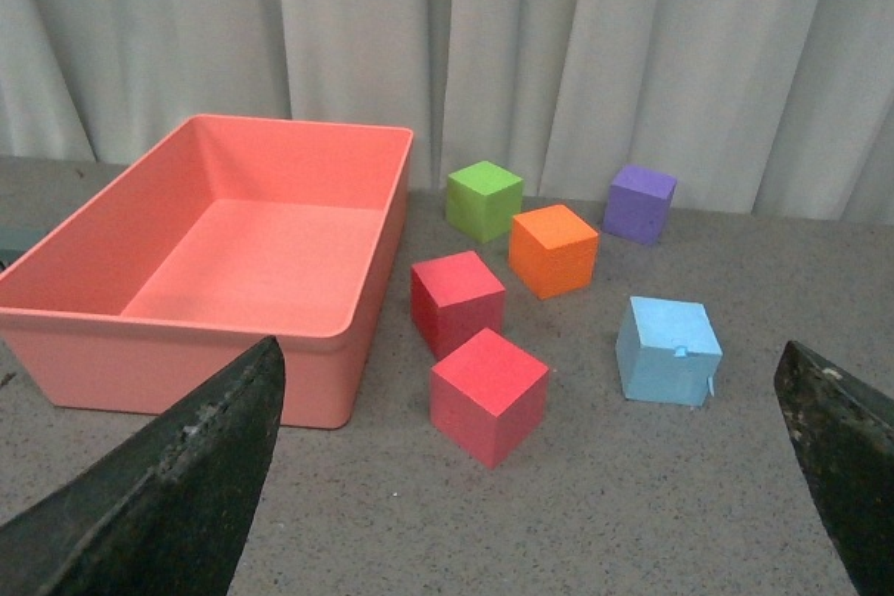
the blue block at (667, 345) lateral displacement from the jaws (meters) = right: 0.134
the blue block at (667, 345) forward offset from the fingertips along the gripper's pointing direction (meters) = 0.259
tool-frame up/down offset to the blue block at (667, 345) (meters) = down: 0.208
